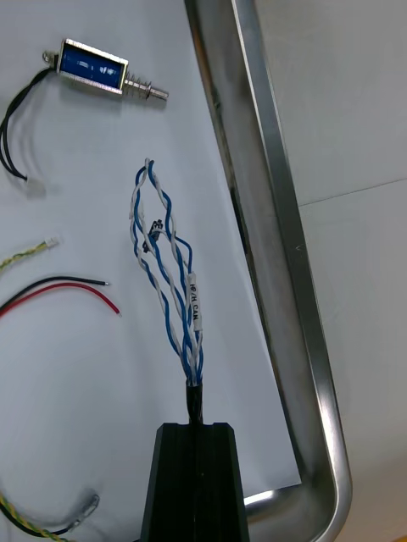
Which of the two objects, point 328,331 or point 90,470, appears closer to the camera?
point 90,470

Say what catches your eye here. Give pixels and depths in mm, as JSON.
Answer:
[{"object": "shiny metal tray", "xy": [272, 212], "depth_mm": 162}]

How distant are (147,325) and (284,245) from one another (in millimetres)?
83

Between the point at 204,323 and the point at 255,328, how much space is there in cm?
3.0

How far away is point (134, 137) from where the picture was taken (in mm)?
172

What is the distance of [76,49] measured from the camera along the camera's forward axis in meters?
0.150

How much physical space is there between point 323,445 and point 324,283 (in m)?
0.091

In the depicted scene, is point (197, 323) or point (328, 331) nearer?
point (197, 323)

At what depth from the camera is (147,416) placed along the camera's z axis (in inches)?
7.31

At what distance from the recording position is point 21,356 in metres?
0.170

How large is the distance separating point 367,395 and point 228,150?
0.581ft

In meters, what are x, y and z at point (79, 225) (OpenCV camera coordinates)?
(-0.060, -0.023, 0.171)

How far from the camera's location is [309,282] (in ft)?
0.542

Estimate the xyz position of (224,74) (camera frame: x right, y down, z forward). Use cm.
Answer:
(1.4, -9.8, 16.6)

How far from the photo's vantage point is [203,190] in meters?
0.182

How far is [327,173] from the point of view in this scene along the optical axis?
7.77 inches

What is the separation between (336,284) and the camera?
20.5 cm
